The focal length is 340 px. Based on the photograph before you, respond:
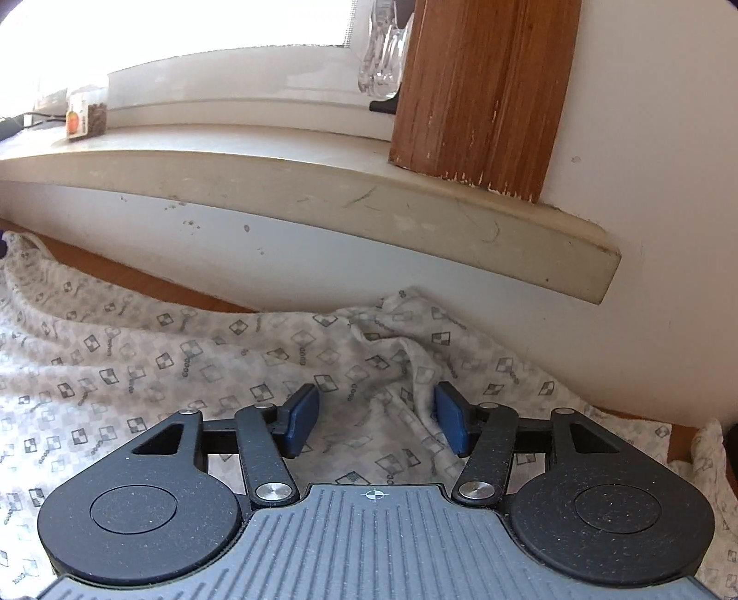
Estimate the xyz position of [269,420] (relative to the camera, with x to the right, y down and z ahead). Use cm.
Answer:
(-3.2, 3.2, 9.4)

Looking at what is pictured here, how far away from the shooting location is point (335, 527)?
50 millimetres

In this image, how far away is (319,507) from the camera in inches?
2.16

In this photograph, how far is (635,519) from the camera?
41mm

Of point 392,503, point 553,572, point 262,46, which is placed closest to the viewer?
point 553,572

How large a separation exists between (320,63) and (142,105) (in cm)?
17.0

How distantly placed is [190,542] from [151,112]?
0.303 meters

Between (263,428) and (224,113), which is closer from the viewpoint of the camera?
(263,428)

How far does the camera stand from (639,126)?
11.2 cm

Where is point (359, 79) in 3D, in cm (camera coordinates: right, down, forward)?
(-1.1, -13.5, 16.7)

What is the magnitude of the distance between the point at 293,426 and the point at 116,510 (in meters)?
0.058

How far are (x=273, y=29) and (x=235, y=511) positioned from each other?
0.248 meters

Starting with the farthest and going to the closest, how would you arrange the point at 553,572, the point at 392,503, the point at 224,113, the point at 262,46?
the point at 224,113
the point at 262,46
the point at 392,503
the point at 553,572

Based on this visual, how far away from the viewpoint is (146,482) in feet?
0.172

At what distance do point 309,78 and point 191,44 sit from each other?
4.50 inches

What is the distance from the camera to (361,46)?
15.7 cm

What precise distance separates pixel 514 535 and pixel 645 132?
0.177 meters

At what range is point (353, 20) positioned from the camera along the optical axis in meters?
0.149

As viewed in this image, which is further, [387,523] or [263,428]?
[263,428]

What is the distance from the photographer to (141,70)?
0.607ft

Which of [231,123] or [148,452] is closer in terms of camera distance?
[148,452]

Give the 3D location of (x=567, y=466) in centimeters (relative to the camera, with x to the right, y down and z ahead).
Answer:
(4.1, 3.4, 6.1)

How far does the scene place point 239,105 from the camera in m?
0.191
